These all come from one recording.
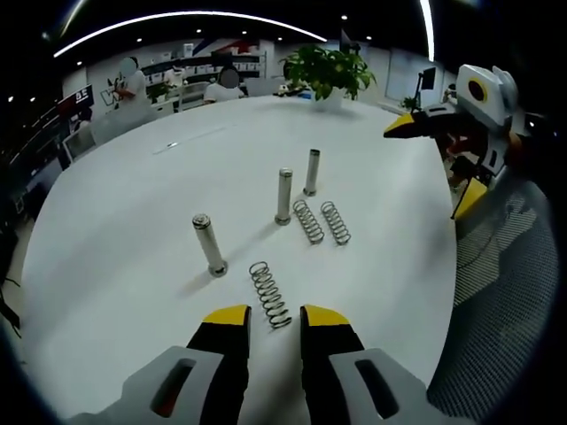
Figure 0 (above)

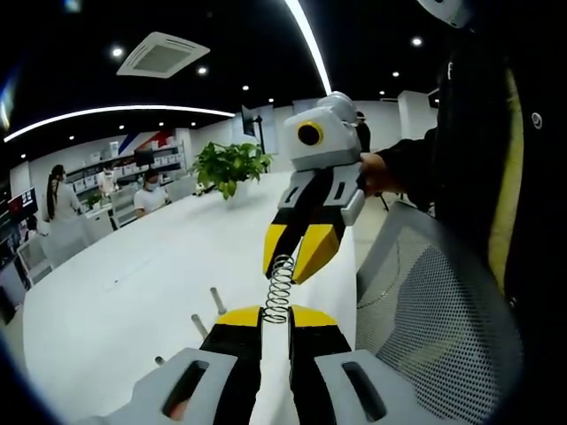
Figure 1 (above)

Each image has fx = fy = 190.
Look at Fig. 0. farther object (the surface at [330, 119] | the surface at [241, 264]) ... the surface at [330, 119]
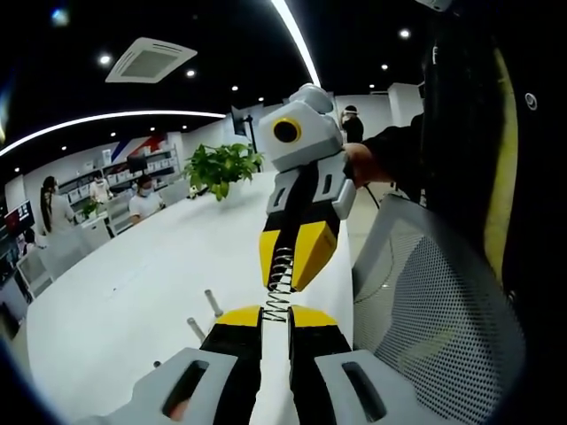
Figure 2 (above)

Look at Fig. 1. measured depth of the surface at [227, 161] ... 772 mm
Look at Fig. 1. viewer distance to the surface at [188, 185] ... 1508 mm
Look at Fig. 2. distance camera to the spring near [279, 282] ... 128 mm
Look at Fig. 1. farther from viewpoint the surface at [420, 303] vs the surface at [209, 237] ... the surface at [209, 237]
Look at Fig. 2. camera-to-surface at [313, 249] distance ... 119 mm
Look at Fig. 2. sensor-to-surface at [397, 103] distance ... 2929 mm
